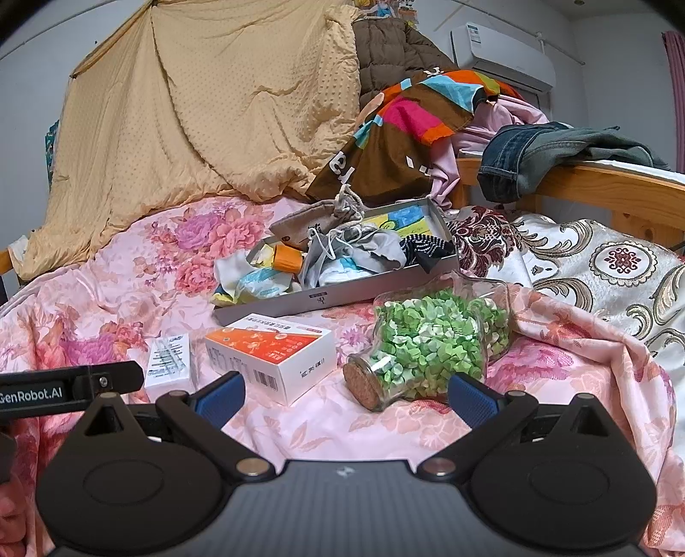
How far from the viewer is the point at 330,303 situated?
0.414 metres

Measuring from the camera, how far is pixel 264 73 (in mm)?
923

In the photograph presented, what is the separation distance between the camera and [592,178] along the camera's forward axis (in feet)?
1.065

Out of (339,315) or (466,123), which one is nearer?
(339,315)

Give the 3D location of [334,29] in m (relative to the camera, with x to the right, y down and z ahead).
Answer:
(-0.039, -0.818, 0.712)

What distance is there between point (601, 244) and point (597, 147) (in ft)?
0.661

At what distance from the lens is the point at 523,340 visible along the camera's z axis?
0.266 meters

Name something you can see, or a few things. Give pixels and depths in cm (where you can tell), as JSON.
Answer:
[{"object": "dark dotted sock", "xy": [428, 249], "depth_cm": 38.2}, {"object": "white-blue box", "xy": [169, 362], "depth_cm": 30.6}, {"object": "grey drawstring bag", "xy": [364, 253], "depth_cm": 43.4}, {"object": "grey shallow tray", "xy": [343, 298], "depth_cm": 40.8}, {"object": "orange-white box", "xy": [274, 356], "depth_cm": 27.0}, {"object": "beige drawstring pouch", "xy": [308, 225]}]

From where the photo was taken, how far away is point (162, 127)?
80.6 centimetres

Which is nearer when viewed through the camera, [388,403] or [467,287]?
[388,403]

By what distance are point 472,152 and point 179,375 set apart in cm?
64.4

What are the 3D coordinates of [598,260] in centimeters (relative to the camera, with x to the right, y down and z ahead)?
(27.2, -4.1, 26.1)

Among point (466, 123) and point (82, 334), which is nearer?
point (82, 334)

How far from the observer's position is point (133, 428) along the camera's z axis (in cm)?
5.6

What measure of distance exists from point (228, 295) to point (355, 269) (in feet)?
0.671

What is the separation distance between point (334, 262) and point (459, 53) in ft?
5.253

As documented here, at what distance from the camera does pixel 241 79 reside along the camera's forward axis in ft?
2.982

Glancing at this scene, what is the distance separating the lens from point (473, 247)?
410mm
